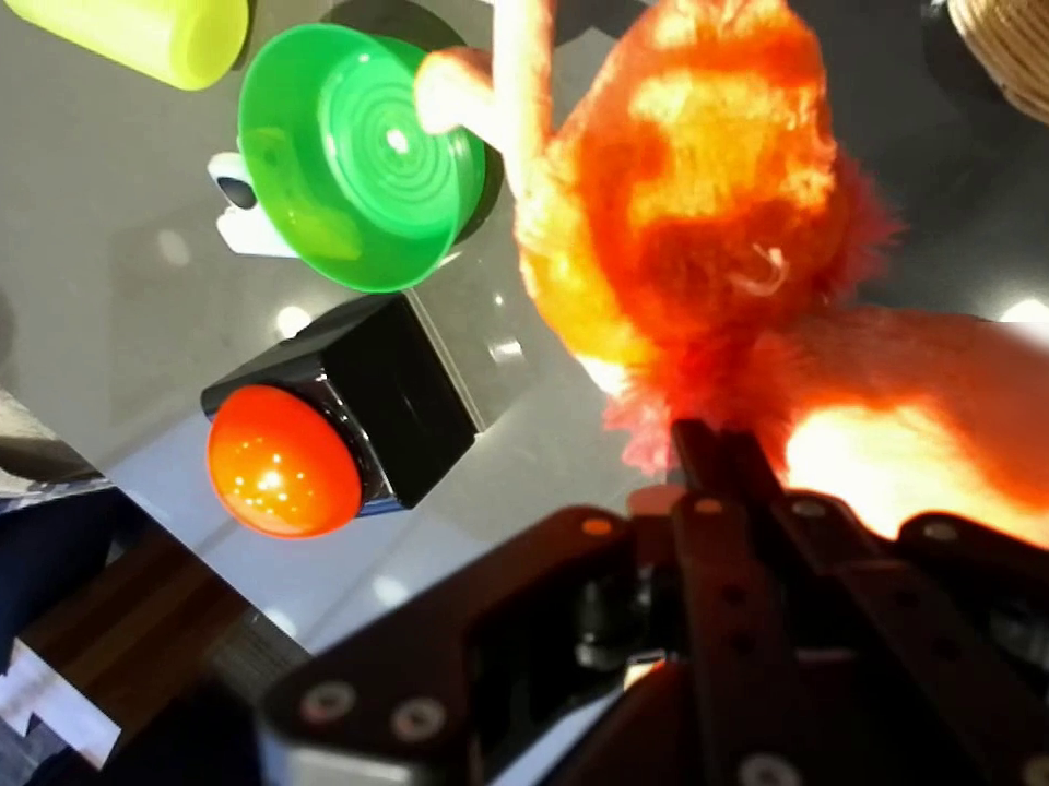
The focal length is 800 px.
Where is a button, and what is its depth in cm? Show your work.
Location: (299, 453)
Opposite edges: (228, 397), (327, 533)
Apparent span = √((327 - 228)² + (533 - 397)²) = 168 px
Real span ≈ 8.4 cm
Depth = focal length · real span / apparent span = 800 · 8.4 / 168 = 40.0 cm
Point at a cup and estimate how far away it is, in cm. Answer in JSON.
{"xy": [326, 120], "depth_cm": 40.1}
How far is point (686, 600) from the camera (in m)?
0.10
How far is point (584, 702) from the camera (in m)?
0.12
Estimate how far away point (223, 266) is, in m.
0.50
